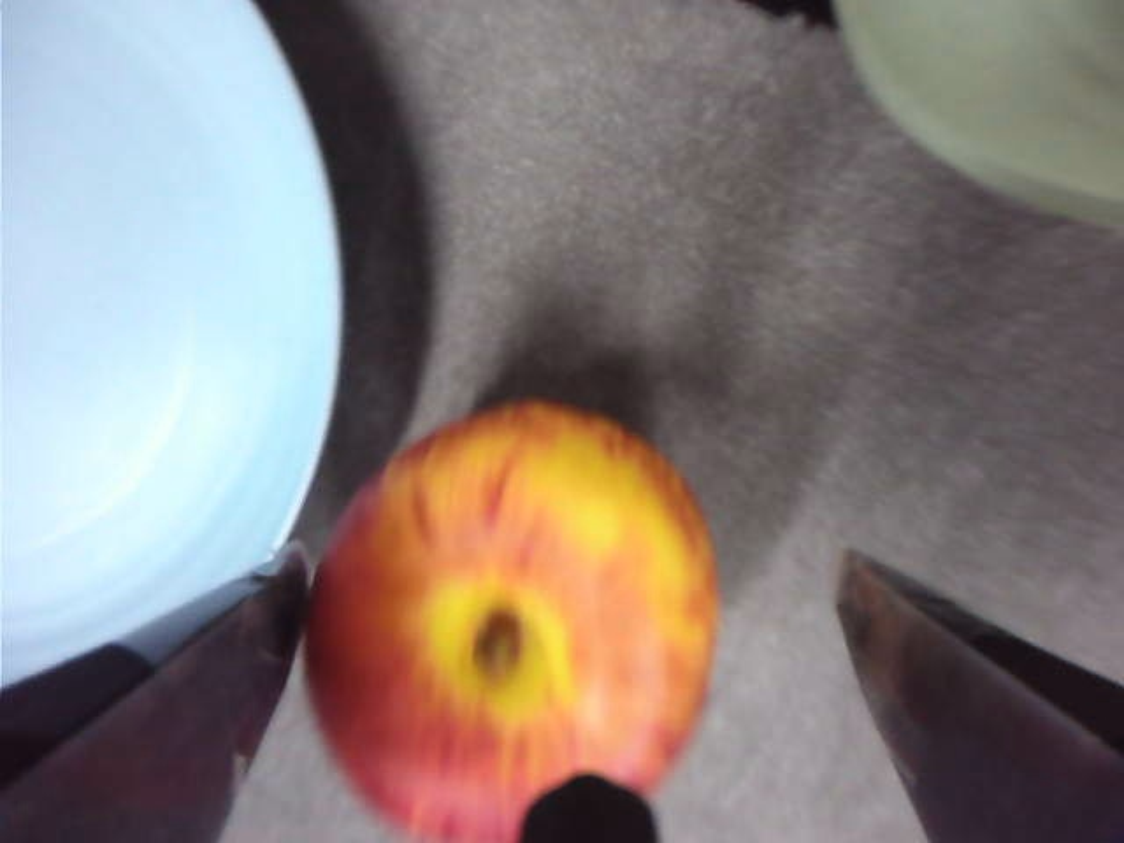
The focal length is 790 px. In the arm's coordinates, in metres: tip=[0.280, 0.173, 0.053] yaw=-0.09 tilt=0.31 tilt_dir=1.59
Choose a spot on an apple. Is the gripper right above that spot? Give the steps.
Apple: at (510, 615)
Spot straight below the gripper: (575, 572)
Gap right in the picture ≈ -0.009 m
Gap up in the picture ≈ -0.002 m
Picture right, in the arm's axes = (cos(yaw), sin(yaw)) = (cos(-0.09), sin(-0.09)) = (0.996, -0.090)
Picture up, in the arm's axes = (-sin(yaw), cos(yaw)) = (0.090, 0.996)
Move = gap right × picture right + gap up × picture up = -0.009 × (0.996, -0.090) + (-0.002) × (0.090, 0.996) = (-0.009, -0.001) m
New position = tip + move = (0.280, 0.173) + (-0.009, -0.001) = (0.271, 0.172) m
Length of the move = √((-0.009)² + (-0.001)²) = 0.009 m
Lined up (within 0.02 m)? 0.009 < 0.02, so yes
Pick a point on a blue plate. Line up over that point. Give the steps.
Blue plate: at (141, 315)
Spot straight below the gripper: (575, 572)
Gap right in the picture ≈ -0.096 m
Gap up in the picture ≈ 0.045 m
Picture right, in the arm's axes = (cos(yaw), sin(yaw)) = (cos(-0.09), sin(-0.09)) = (0.996, -0.090)
Picture up, in the arm's axes = (-sin(yaw), cos(yaw)) = (0.090, 0.996)
Move = gap right × picture right + gap up × picture up = -0.096 × (0.996, -0.090) + 0.045 × (0.090, 0.996) = (-0.092, 0.053) m
New position = tip + move = (0.280, 0.173) + (-0.092, 0.053) = (0.188, 0.226) m
Length of the move = √((-0.092)² + 0.053²) = 0.106 m
Already lined up (within 0.02 m)? 0.106 ≥ 0.02, so no
